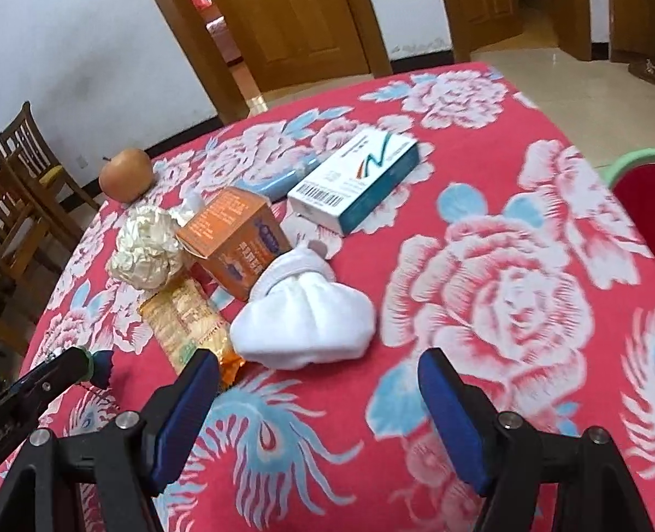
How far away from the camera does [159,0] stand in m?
1.112

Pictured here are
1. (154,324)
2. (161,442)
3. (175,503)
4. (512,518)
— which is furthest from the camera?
(154,324)

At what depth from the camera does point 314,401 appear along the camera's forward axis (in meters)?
0.150

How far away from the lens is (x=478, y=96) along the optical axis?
273 millimetres

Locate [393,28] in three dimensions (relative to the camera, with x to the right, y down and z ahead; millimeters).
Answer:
(336, -1178, 1339)

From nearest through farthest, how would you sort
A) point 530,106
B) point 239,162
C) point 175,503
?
point 175,503 < point 530,106 < point 239,162

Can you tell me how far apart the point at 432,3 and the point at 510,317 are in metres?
1.746

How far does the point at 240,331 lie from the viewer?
133 millimetres

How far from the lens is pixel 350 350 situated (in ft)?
0.459

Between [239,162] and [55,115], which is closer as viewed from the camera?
[239,162]

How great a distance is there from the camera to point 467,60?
147.1 centimetres

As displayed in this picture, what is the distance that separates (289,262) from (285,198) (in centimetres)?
11.4

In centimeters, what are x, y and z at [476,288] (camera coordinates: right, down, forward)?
(7.6, 1.2, 15.9)

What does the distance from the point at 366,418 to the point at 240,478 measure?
0.224 ft

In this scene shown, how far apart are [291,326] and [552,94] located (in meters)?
1.691

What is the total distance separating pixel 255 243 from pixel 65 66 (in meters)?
2.153

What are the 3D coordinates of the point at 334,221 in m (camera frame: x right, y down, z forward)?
(0.004, -0.027, 0.202)

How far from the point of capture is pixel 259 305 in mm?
138

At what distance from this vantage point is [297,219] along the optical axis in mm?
235

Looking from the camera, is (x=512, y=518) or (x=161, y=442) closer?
(x=512, y=518)

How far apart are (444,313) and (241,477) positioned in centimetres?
12.7

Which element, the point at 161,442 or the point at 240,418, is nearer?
the point at 161,442

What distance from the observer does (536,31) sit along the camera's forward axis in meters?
1.689
